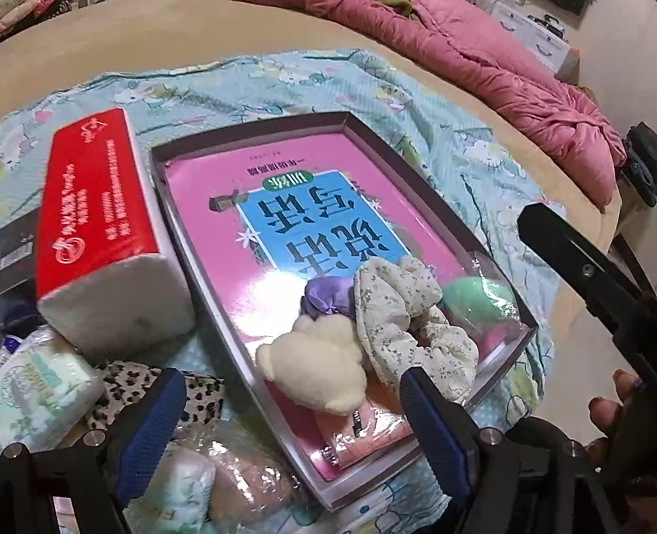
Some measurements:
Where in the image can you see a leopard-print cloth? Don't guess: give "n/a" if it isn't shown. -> (x=128, y=379)
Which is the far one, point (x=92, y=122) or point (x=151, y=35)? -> Point (x=151, y=35).
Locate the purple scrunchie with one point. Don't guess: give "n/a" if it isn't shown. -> (x=330, y=297)
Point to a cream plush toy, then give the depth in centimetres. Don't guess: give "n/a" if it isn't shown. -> (x=317, y=369), 15.5 centimeters
